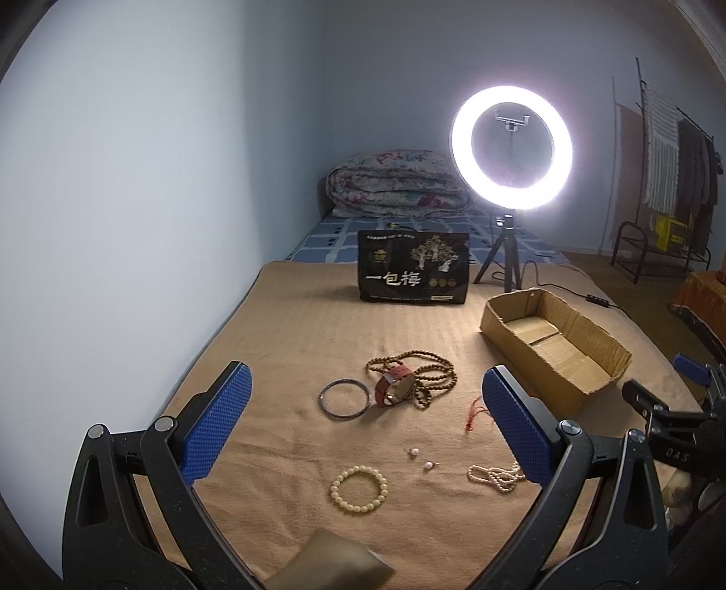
So how far away from us is the spot at (348, 236) in this picture? In inches, please.
Answer: About 41.8 inches.
At what distance from the camera does the spot at (445, 466) appear? In inches, please.
Answer: About 10.5 inches.
Now determine: the spot at (239, 196) or the spot at (332, 52), which is farther from the camera?
Answer: The spot at (332, 52).
I'm wondering how far the spot at (445, 466) is from the spot at (457, 181). In inches, please.
Answer: About 47.9 inches.
